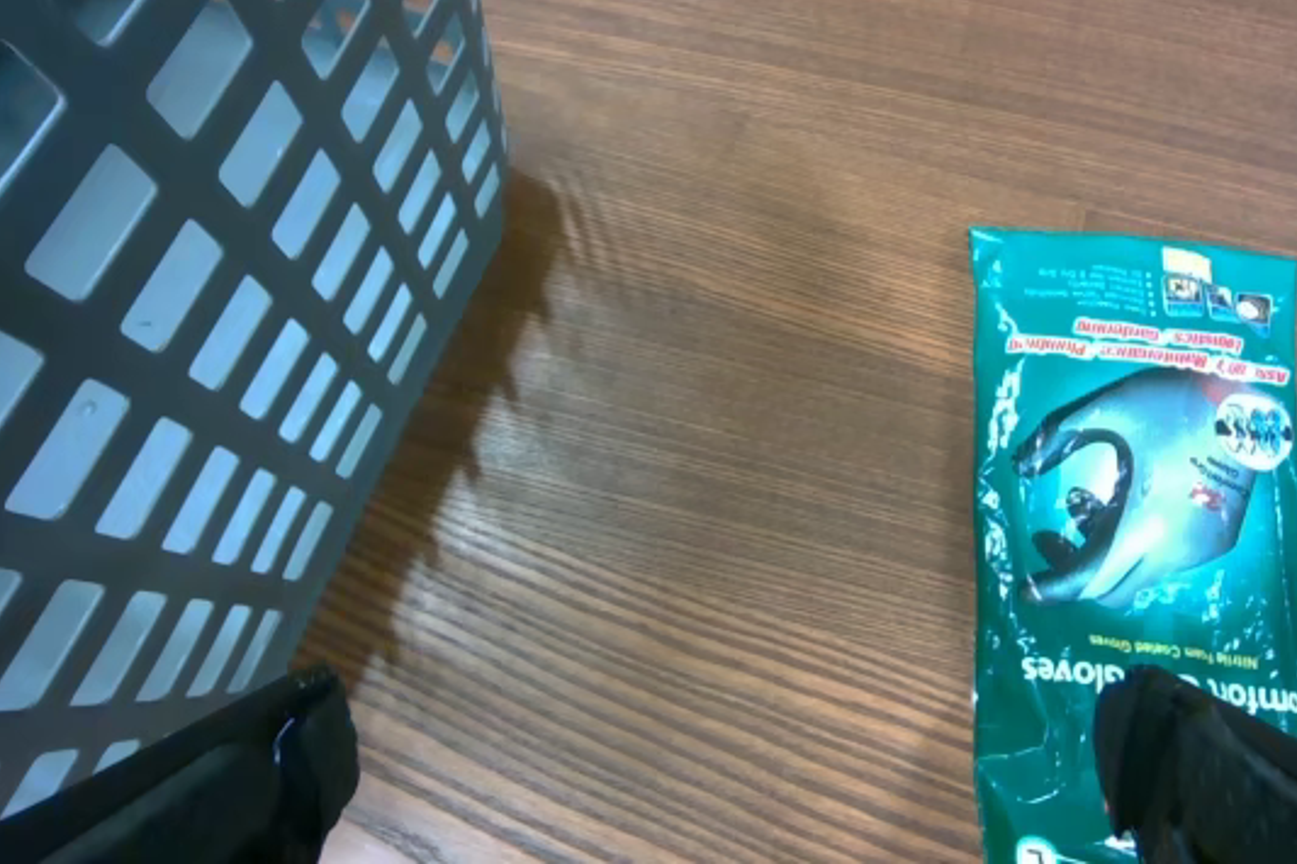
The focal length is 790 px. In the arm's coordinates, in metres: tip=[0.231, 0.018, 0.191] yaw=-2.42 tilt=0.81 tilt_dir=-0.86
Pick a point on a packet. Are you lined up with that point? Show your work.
Packet: pixel (1142, 514)
Where the gripper would land if lowered vertically: (724, 716)
Offset right in the picture ≈ 0.158 m
Offset up in the picture ≈ 0.072 m
Picture right, in the arm's axes = (cos(yaw), sin(yaw)) = (cos(-2.42), sin(-2.42)) = (-0.751, -0.661)
Picture up, in the arm's axes = (-sin(yaw), cos(yaw)) = (0.661, -0.751)
Move = offset right × picture right + offset up × picture up = 0.158 × (-0.751, -0.661) + 0.072 × (0.661, -0.751) = (-0.071, -0.159) m
New position = tip + move = (0.231, 0.018) + (-0.071, -0.159) = (0.160, -0.141) m
Length of the move = √((-0.071)² + (-0.159)²) = 0.174 m
Lined up (within 0.02 m)? 0.174 ≥ 0.02, so no
